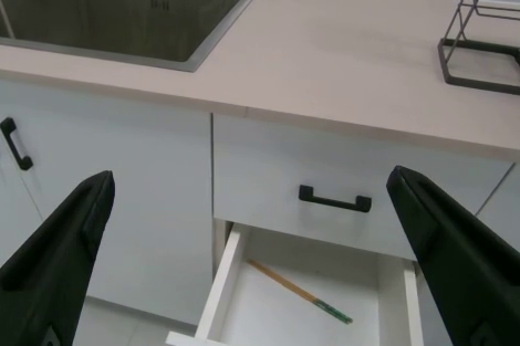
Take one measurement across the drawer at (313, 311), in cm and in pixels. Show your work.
Physical size: about 33.0 cm
Opposite edges: (212, 290), (421, 334)
Size in pixels = sqrt((421 - 212)^2 + (334 - 290)^2) = 214 px
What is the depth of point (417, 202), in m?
0.113
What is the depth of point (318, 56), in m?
0.575
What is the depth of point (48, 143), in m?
0.605
